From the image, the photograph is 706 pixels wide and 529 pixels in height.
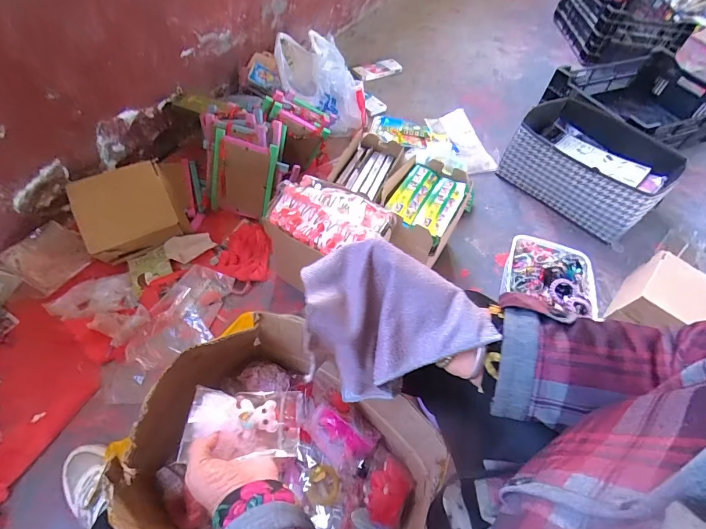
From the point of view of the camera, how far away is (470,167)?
4.080 feet

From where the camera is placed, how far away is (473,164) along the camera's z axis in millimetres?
1255

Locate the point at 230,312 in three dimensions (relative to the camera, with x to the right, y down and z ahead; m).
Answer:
(-0.282, 0.110, 0.874)

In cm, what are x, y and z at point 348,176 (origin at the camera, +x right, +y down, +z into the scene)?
(-1.1, -21.8, 93.7)

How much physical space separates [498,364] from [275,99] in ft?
2.90

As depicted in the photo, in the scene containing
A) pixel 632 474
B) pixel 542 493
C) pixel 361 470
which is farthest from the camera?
pixel 361 470

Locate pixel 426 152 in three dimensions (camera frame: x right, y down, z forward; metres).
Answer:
(0.213, -0.325, 1.097)

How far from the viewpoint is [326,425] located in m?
0.63

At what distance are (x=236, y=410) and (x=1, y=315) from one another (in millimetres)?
725

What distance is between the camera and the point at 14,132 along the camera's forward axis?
836 millimetres

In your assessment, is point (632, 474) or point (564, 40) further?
point (564, 40)

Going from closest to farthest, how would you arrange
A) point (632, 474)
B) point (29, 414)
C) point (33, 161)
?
point (632, 474) < point (29, 414) < point (33, 161)

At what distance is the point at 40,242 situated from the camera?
91.0 cm

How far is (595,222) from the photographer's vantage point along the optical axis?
3.644ft

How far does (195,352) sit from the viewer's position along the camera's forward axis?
53.1 centimetres

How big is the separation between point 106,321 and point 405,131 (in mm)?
1086

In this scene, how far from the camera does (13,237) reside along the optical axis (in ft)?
2.96

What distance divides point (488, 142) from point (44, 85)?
1.30 meters

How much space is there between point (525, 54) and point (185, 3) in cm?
156.8

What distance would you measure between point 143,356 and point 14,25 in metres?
0.72

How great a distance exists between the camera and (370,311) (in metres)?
0.37

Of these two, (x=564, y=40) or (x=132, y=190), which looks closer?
(x=132, y=190)

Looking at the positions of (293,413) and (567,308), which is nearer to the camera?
(293,413)
